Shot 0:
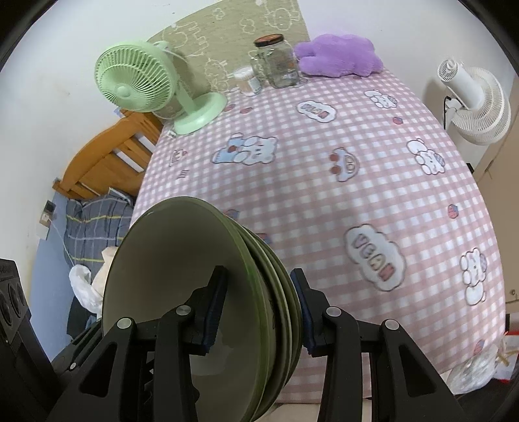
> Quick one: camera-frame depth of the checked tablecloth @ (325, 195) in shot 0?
270 mm
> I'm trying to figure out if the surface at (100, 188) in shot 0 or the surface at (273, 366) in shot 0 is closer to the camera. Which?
the surface at (273, 366) in shot 0
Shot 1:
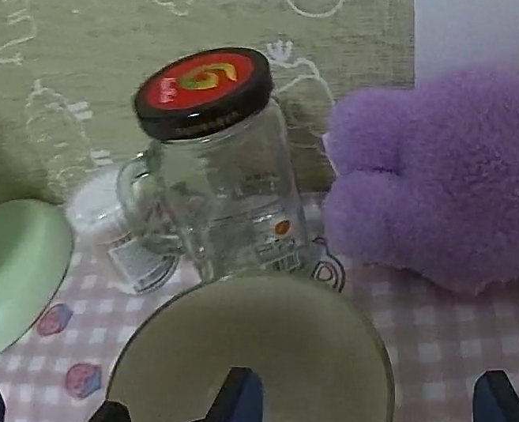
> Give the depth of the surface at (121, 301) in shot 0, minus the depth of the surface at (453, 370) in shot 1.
-128 mm
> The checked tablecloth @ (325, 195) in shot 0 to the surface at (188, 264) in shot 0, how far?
213 mm
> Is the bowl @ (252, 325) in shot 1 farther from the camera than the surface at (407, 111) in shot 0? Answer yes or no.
no
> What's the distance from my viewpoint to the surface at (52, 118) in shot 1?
376 mm
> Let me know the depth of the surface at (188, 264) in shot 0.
125 mm
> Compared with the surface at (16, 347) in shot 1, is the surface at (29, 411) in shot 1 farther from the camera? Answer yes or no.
no
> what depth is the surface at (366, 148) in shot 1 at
285 mm
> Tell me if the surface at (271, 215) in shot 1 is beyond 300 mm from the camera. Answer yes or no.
no
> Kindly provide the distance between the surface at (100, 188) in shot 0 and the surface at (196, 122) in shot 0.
829 mm
